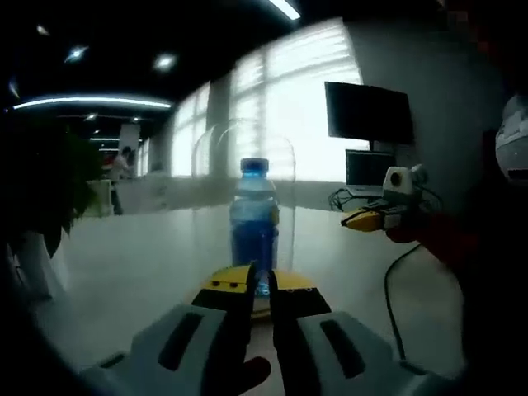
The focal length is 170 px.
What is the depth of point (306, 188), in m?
1.61
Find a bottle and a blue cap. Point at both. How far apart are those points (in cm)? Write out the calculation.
Bottle: at (253, 212), depth ≈ 22.2 cm
Blue cap: at (256, 165), depth ≈ 23.2 cm
Difference across the image ≈ 6.2 cm
Depth difference = 23.2 - 22.2 = 1.0 cm
Distance = sqrt(difference across the image^2 + depth difference^2) = sqrt(6.2^2 + 1.0^2) = 6.3 cm
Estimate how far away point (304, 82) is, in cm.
152.6
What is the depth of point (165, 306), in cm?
19.0
